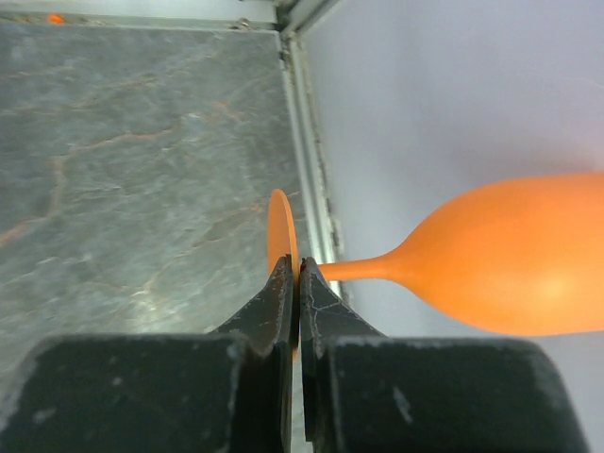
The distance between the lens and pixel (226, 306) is thirty-five centimetres.
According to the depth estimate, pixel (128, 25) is thirty centimetres from the camera.
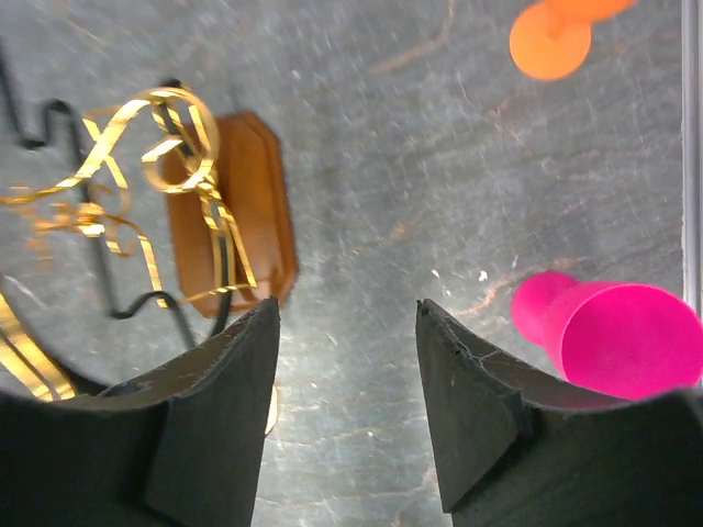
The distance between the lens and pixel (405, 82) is forty-four centimetres.
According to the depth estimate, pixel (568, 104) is forty-one centimetres from the camera.
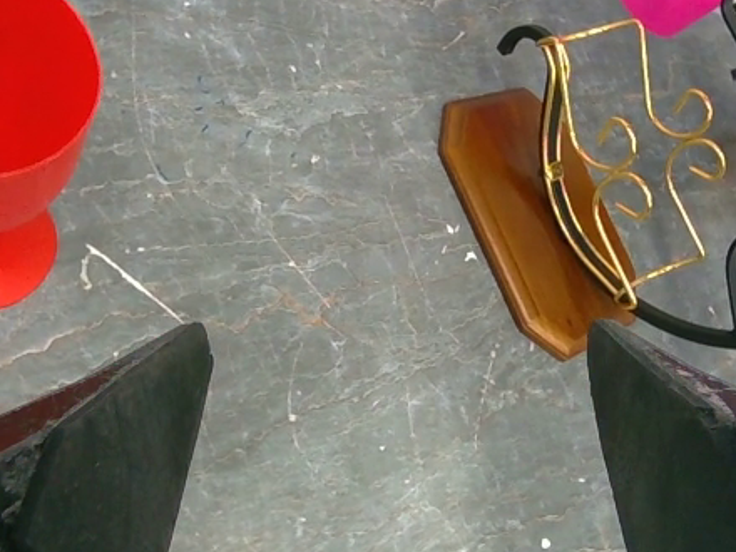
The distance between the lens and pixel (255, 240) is forty centimetres.
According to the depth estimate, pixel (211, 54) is forty-three centimetres from the camera.
